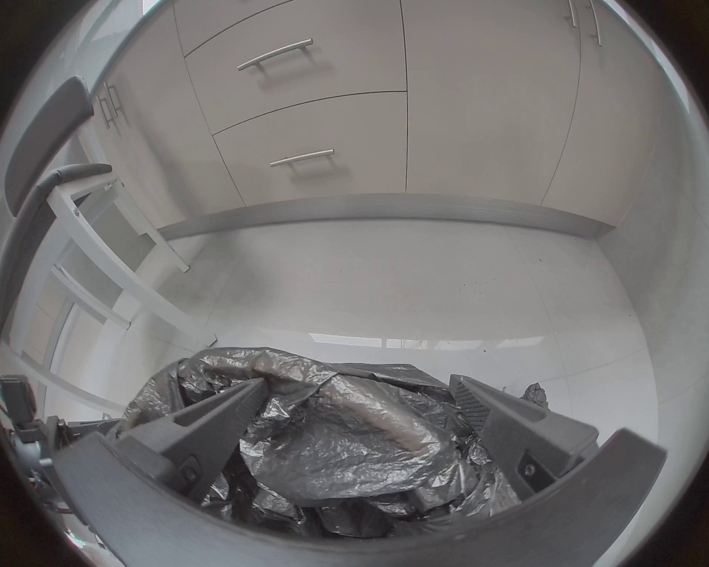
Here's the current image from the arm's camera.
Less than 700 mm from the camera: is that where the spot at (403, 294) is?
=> yep
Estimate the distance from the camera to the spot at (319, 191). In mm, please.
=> About 453 mm from the camera.
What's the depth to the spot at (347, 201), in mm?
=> The camera is 516 mm from the spot at (347, 201).
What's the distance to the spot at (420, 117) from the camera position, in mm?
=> About 285 mm.
